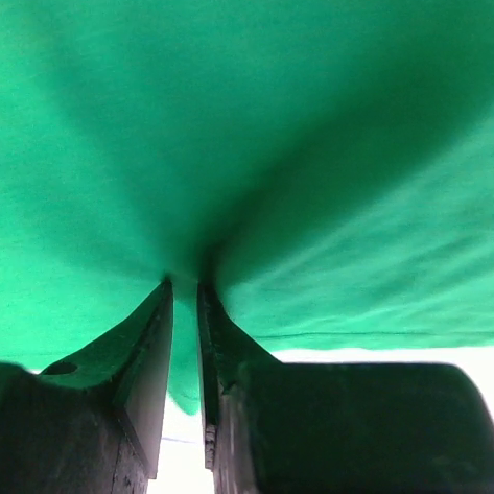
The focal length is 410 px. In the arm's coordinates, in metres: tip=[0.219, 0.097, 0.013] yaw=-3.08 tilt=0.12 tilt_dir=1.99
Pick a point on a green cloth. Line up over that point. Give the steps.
Green cloth: pixel (63, 146)
Where the gripper would land: (183, 280)
Gap right in the picture: about -0.028 m
Gap up in the picture: about 0.061 m
Picture right, in the arm's axes = (cos(yaw), sin(yaw)) = (cos(-3.08), sin(-3.08)) = (-0.998, -0.062)
Picture up, in the arm's axes = (-sin(yaw), cos(yaw)) = (0.062, -0.998)
Move = gap right * picture right + gap up * picture up = -0.028 * (-0.998, -0.062) + 0.061 * (0.062, -0.998) = (0.032, -0.059) m
Goal = tip + move = (0.219, 0.097) + (0.032, -0.059) = (0.251, 0.038) m
Length of the move = sqrt(0.032^2 + (-0.059)^2) = 0.067 m
Lined up already (within 0.02 m)? 0.067 >= 0.02, so no
